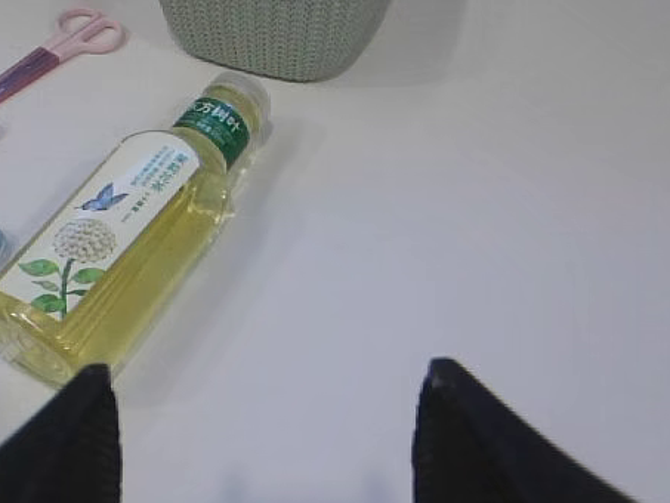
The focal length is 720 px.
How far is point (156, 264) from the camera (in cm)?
35.5
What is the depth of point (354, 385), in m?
0.36
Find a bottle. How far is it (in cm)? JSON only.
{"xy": [127, 237], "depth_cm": 33.8}
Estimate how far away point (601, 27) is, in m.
0.54
